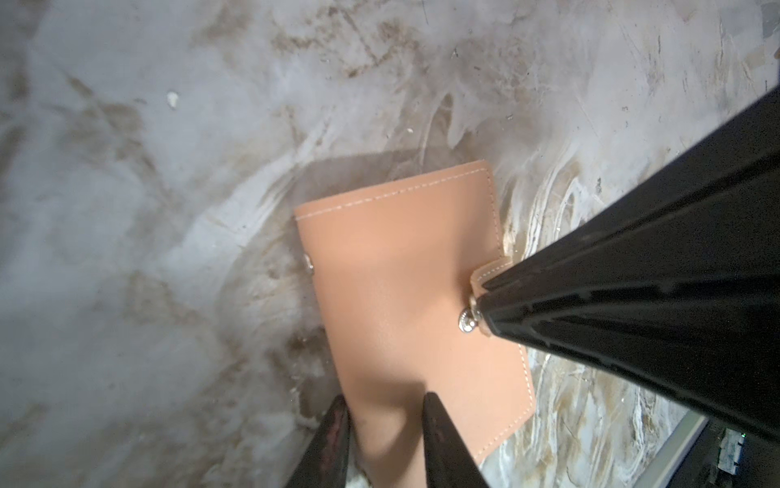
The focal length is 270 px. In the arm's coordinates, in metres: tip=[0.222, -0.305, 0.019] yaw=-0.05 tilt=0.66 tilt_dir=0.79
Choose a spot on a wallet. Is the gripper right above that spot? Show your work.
Wallet: at (402, 242)
Going straight down, the gripper lands at: (385, 408)
Gap right in the picture ≈ -0.001 m
Gap up in the picture ≈ 0.053 m
Picture right, in the arm's axes = (cos(yaw), sin(yaw)) = (cos(-0.05), sin(-0.05)) = (0.999, -0.050)
Picture up, in the arm's axes = (-sin(yaw), cos(yaw)) = (0.050, 0.999)
Move = gap right × picture right + gap up × picture up = -0.001 × (0.999, -0.050) + 0.053 × (0.050, 0.999) = (0.002, 0.053) m
Goal = tip + move = (0.222, -0.305) + (0.002, 0.053) = (0.224, -0.252) m
Length of the move = √(0.002² + 0.053²) = 0.053 m
Lined up (within 0.02 m)? 0.053 ≥ 0.02, so no
